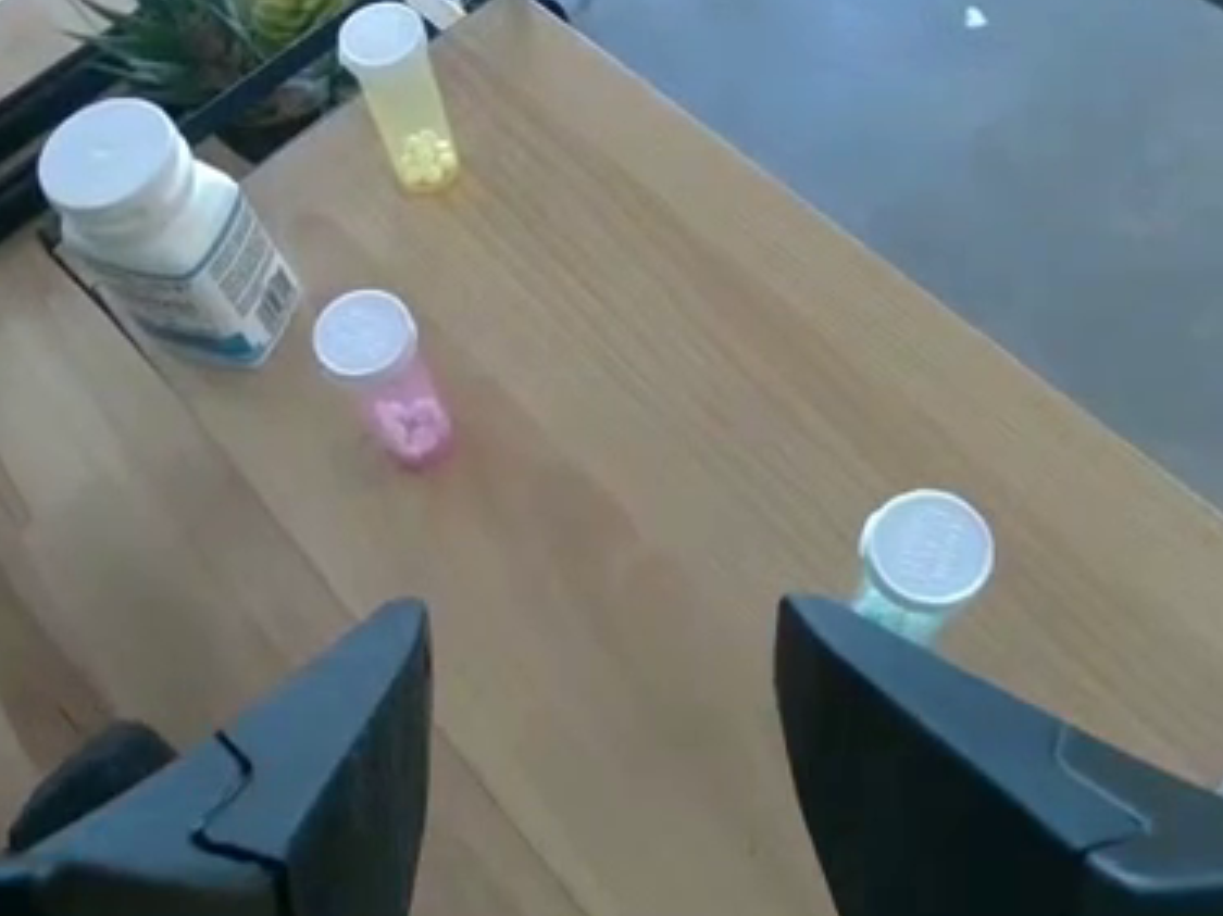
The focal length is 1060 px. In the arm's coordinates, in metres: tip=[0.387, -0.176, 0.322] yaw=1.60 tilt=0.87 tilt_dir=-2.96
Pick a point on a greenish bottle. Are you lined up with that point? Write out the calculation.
Greenish bottle: at (924, 565)
Spot straight below the gripper: (688, 872)
Offset right in the image ≈ 0.058 m
Offset up in the image ≈ 0.052 m
Image right, in the arm's axes = (cos(yaw), sin(yaw)) = (cos(1.60), sin(1.60)) = (-0.029, 1.000)
Image up, in the arm's axes = (-sin(yaw), cos(yaw)) = (-1.000, -0.029)
Move = offset right * image right + offset up * image up = 0.058 * (-0.029, 1.000) + 0.052 * (-1.000, -0.029) = (-0.054, 0.056) m
New position = tip + move = (0.387, -0.176) + (-0.054, 0.056) = (0.333, -0.120) m
Length of the move = sqrt((-0.054)^2 + 0.056^2) = 0.078 m
Lined up (within 0.02 m)? 0.078 >= 0.02, so no
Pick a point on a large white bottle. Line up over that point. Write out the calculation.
Large white bottle: at (167, 223)
Spot straight below the gripper: (688, 872)
Offset right in the image ≈ -0.126 m
Offset up in the image ≈ 0.161 m
Image right, in the arm's axes = (cos(yaw), sin(yaw)) = (cos(1.60), sin(1.60)) = (-0.029, 1.000)
Image up, in the arm's axes = (-sin(yaw), cos(yaw)) = (-1.000, -0.029)
Move = offset right * image right + offset up * image up = -0.126 * (-0.029, 1.000) + 0.161 * (-1.000, -0.029) = (-0.157, -0.131) m
New position = tip + move = (0.387, -0.176) + (-0.157, -0.131) = (0.230, -0.307) m
Length of the move = sqrt((-0.157)^2 + (-0.131)^2) = 0.204 m
Lined up before moving (within 0.02 m)? 0.204 >= 0.02, so no
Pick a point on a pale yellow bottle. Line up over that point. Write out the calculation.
Pale yellow bottle: at (399, 99)
Spot straight below the gripper: (688, 872)
Offset right in the image ≈ -0.071 m
Offset up in the image ≈ 0.223 m
Image right, in the arm's axes = (cos(yaw), sin(yaw)) = (cos(1.60), sin(1.60)) = (-0.029, 1.000)
Image up, in the arm's axes = (-sin(yaw), cos(yaw)) = (-1.000, -0.029)
Move = offset right * image right + offset up * image up = -0.071 * (-0.029, 1.000) + 0.223 * (-1.000, -0.029) = (-0.221, -0.077) m
New position = tip + move = (0.387, -0.176) + (-0.221, -0.077) = (0.166, -0.253) m
Length of the move = sqrt((-0.221)^2 + (-0.077)^2) = 0.234 m
Lined up before moving (within 0.02 m)? 0.234 >= 0.02, so no
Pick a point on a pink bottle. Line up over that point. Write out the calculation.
Pink bottle: at (376, 383)
Spot straight below the gripper: (688, 872)
Offset right in the image ≈ -0.069 m
Offset up in the image ≈ 0.113 m
Image right, in the arm's axes = (cos(yaw), sin(yaw)) = (cos(1.60), sin(1.60)) = (-0.029, 1.000)
Image up, in the arm's axes = (-sin(yaw), cos(yaw)) = (-1.000, -0.029)
Move = offset right * image right + offset up * image up = -0.069 * (-0.029, 1.000) + 0.113 * (-1.000, -0.029) = (-0.111, -0.072) m
New position = tip + move = (0.387, -0.176) + (-0.111, -0.072) = (0.276, -0.248) m
Length of the move = sqrt((-0.111)^2 + (-0.072)^2) = 0.132 m
Lined up before moving (within 0.02 m)? 0.132 >= 0.02, so no
